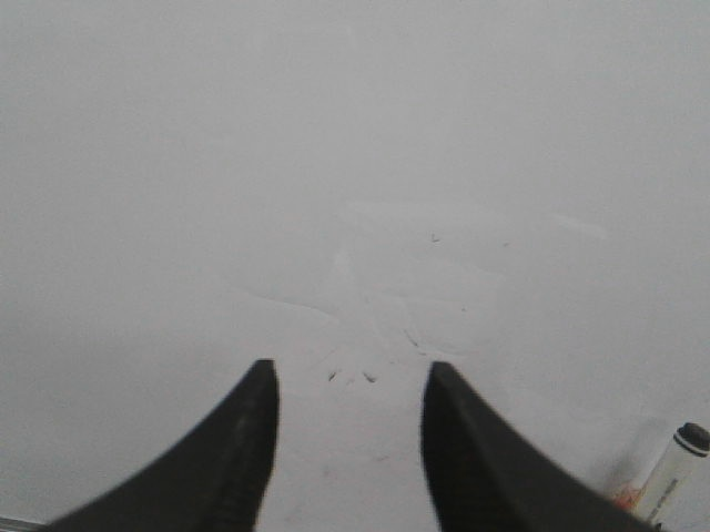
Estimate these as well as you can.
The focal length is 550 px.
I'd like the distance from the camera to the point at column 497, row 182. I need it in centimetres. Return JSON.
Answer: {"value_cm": 23.4}
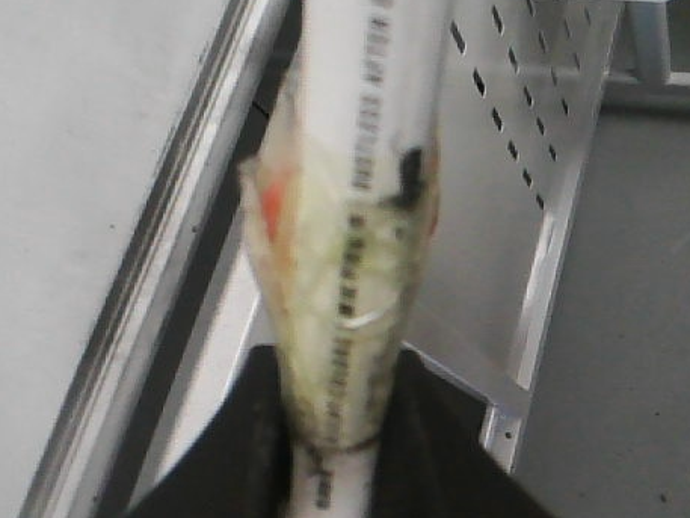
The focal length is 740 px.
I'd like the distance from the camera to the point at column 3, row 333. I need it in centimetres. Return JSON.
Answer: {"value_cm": 15.8}
